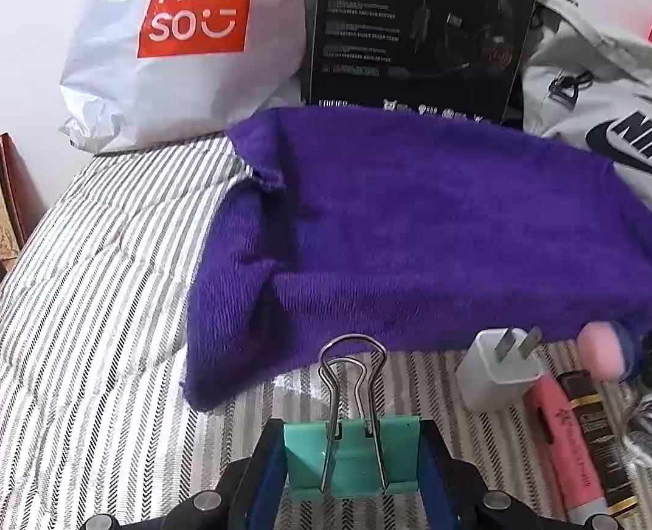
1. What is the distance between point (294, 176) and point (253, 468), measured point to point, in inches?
8.3 in
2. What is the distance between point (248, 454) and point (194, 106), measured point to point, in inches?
11.1 in
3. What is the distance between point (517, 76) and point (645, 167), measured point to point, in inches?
6.7 in
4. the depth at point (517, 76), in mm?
347 mm
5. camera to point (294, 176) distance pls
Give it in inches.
10.3 in
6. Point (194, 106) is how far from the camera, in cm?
29.2 cm
